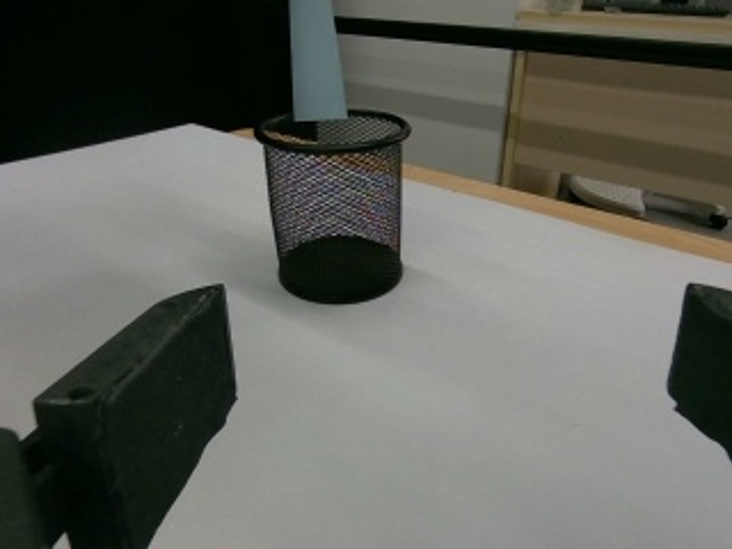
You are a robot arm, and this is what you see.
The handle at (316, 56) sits 27.7 centimeters from the camera.
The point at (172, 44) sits 118.2 centimeters from the camera.
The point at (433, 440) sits 21.3 centimeters from the camera.
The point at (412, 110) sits 163.1 centimeters from the camera.
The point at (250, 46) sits 136.8 centimeters from the camera.
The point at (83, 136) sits 107.3 centimeters from the camera.
